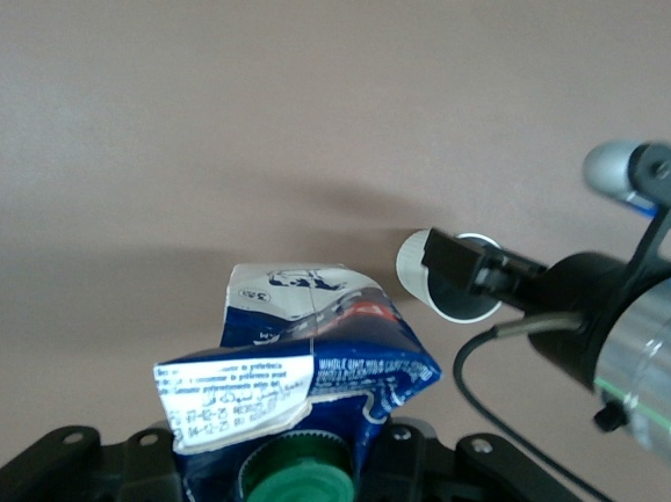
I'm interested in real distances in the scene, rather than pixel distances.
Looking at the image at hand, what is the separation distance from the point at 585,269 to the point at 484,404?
1.097 feet

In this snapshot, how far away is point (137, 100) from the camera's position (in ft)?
1.384

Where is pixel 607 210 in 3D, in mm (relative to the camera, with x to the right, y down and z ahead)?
(315, -47, 516)

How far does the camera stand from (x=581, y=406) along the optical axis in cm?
54.2

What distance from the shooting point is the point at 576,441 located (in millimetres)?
547

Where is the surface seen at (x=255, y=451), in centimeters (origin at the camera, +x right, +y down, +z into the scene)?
(-1.9, 4.7, 10.6)

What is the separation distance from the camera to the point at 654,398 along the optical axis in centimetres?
18.5

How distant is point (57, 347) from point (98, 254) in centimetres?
10.1

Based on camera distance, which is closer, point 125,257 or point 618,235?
point 125,257

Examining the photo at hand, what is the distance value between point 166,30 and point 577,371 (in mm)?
434

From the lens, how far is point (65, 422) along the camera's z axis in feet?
1.470

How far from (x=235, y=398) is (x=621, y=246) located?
55.7 cm

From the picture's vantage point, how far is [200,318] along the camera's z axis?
0.457 meters

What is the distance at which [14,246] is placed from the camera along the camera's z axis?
1.379 feet

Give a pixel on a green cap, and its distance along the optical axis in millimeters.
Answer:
(298, 494), 104 millimeters

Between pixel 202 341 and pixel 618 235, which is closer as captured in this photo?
pixel 202 341

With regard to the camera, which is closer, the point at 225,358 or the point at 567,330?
the point at 225,358

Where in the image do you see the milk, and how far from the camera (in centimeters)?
(309, 353), 10.1 centimeters

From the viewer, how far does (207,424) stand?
0.100 metres
